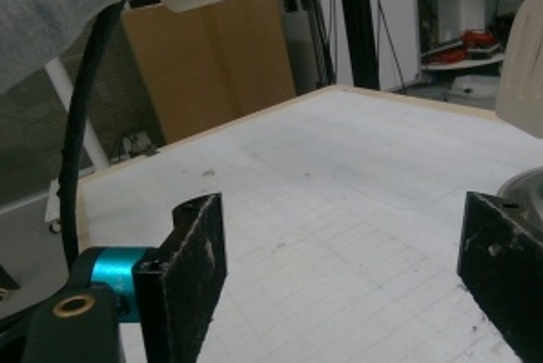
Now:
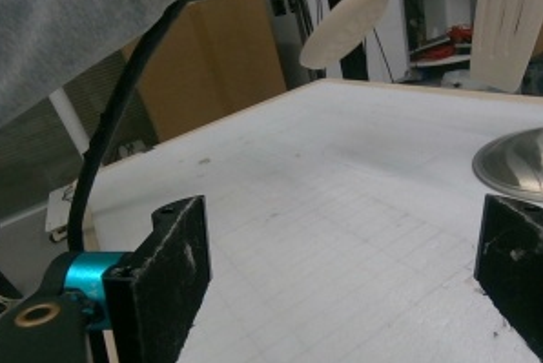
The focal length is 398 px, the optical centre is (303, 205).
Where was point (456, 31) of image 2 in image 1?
[469, 35]
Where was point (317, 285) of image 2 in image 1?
[326, 337]
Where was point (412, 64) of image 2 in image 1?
[423, 67]
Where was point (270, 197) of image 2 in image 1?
[277, 223]
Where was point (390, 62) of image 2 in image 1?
[401, 64]
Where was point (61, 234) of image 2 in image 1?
[58, 226]
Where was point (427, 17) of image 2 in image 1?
[440, 19]
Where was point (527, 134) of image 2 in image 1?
out of view
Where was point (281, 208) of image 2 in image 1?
[288, 238]
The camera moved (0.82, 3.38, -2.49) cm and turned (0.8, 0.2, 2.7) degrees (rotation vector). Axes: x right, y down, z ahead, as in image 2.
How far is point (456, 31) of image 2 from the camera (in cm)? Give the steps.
In image 1: (469, 35)
Lens distortion: small
Without the rotation = (469, 35) rotated by (-0.8, -0.2, -2.7) degrees = (458, 34)
Parallax in y = 34 - 31 = 3 px, too small to triangulate
Depth ≈ 274.1 cm
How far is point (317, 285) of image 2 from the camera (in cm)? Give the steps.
In image 1: (326, 337)
Lens distortion: small
Without the rotation = (326, 337) rotated by (-0.8, -0.2, -2.7) degrees = (331, 342)
Parallax in y = 342 - 285 = 57 px
Pixels from centre = 342 - 205 = 137 px
Depth = (focal length × move down - pixels from centre × move ahead) / parallax = (398 × 3.38 - 137 × (-2.49)) / 57 = (1345.24 - (-341.13)) / 57 = 1686.37 / 57 = 29.6 cm
